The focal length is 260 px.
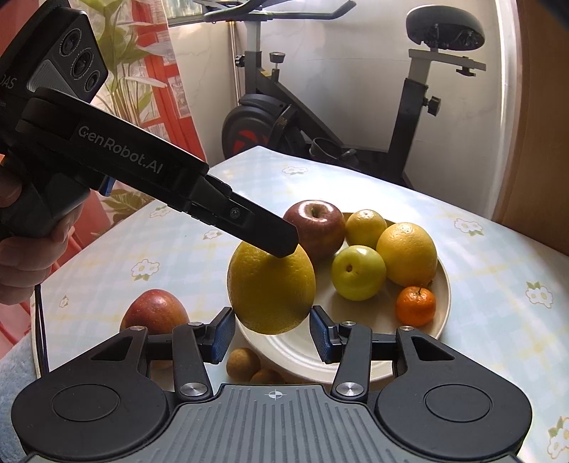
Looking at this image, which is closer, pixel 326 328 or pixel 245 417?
pixel 245 417

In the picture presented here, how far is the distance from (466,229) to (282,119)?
0.718 m

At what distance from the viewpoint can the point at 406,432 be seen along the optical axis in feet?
0.125

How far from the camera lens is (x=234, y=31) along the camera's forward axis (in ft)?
3.227

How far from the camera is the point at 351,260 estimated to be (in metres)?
0.208

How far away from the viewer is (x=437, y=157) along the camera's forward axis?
807 millimetres

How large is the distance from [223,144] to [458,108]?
98.5 centimetres

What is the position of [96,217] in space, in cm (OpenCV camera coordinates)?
(-52.7, -9.5, 66.7)

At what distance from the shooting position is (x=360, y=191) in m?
0.377

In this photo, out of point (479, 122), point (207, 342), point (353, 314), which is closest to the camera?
point (207, 342)

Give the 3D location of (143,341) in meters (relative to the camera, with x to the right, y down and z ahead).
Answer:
(-0.042, 0.030, 0.077)

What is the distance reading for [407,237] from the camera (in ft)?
0.675

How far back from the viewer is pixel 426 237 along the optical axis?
20.2 centimetres

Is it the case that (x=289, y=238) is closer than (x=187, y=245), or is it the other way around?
(x=289, y=238)

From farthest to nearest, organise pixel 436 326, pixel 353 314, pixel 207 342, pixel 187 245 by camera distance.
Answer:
pixel 187 245 → pixel 353 314 → pixel 436 326 → pixel 207 342

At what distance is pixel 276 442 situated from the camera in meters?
0.041

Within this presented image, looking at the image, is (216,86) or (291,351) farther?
(216,86)

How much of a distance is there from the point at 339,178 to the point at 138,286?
0.342 meters

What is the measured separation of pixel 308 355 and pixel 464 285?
0.174 metres

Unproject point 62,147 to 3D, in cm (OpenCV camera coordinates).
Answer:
(-7.0, -3.4, 6.3)

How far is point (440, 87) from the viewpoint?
637 millimetres

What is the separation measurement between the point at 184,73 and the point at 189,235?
100.1 cm

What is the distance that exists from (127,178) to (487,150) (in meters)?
1.023
